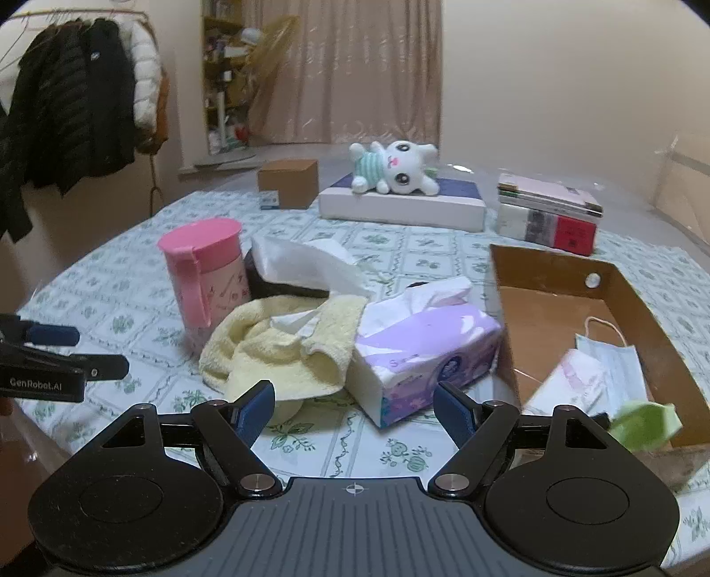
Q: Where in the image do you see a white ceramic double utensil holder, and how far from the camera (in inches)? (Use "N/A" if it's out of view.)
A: N/A
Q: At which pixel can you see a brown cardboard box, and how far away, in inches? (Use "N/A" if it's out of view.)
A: (573, 275), 16.4in
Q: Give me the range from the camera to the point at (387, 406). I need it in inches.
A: 9.6
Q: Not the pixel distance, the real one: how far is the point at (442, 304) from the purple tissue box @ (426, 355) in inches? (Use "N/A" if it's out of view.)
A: 2.5
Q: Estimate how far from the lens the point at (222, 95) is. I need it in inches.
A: 60.7
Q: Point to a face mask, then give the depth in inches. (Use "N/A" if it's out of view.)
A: (617, 360), 11.9in
